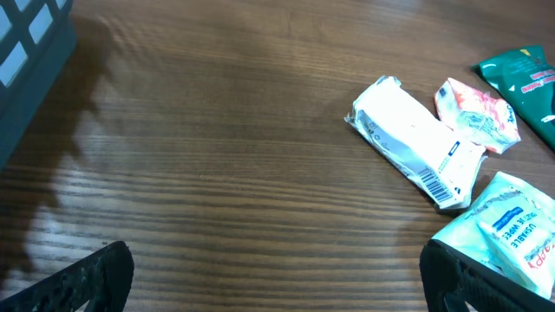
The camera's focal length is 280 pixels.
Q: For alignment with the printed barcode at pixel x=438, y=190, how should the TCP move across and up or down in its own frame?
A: Right by 132 millimeters, then down by 54 millimeters
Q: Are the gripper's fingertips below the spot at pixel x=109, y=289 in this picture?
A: No
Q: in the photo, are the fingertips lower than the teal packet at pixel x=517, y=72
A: Yes
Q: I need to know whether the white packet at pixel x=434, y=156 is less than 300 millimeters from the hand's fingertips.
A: Yes
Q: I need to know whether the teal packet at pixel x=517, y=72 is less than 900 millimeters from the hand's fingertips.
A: Yes
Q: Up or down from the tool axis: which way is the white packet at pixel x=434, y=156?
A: Down
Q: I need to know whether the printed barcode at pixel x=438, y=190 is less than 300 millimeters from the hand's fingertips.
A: Yes
